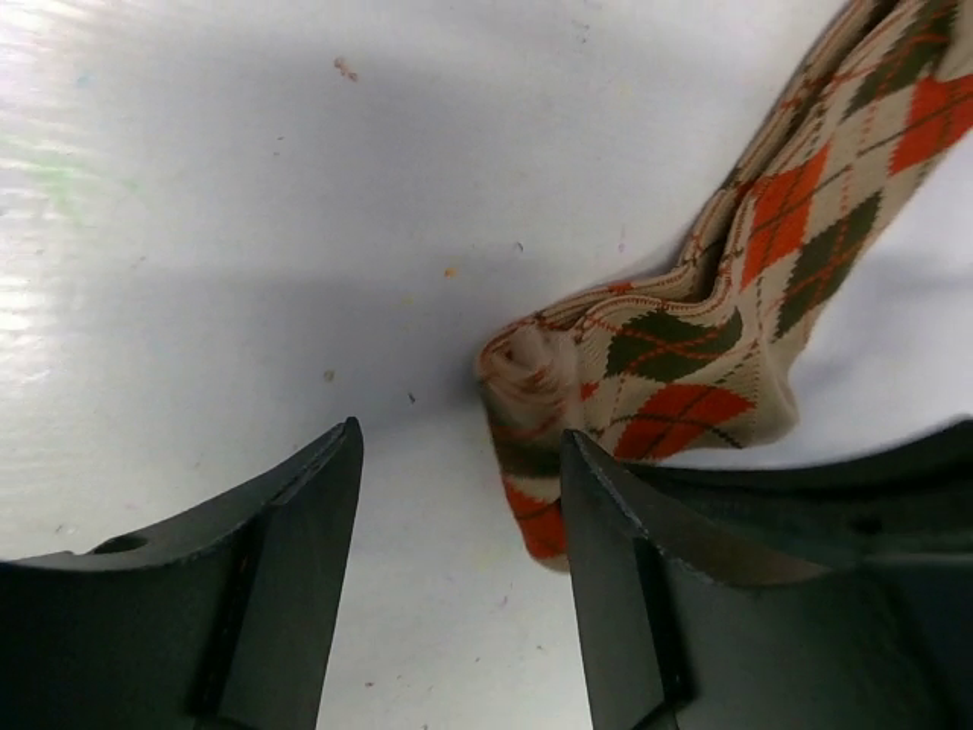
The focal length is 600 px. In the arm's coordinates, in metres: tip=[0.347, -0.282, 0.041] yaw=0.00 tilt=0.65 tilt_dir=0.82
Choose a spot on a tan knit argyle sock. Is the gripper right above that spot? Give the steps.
Tan knit argyle sock: at (671, 364)
Where the gripper would land: (416, 390)
Gap right in the image ~ 0.087 m
Gap up in the image ~ -0.004 m
Image right, in the arm's axes = (cos(yaw), sin(yaw)) = (cos(0.00), sin(0.00)) = (1.000, 0.000)
Image up, in the arm's axes = (-sin(yaw), cos(yaw)) = (0.000, 1.000)
Move = gap right * image right + gap up * image up = 0.087 * (1.000, 0.000) + (-0.004) * (0.000, 1.000) = (0.087, -0.004) m
Target = tip + move = (0.347, -0.282) + (0.087, -0.004) = (0.434, -0.286) m
Length of the move = sqrt(0.087**2 + (-0.004)**2) = 0.087 m
Lined up (within 0.02 m)? 0.087 >= 0.02, so no
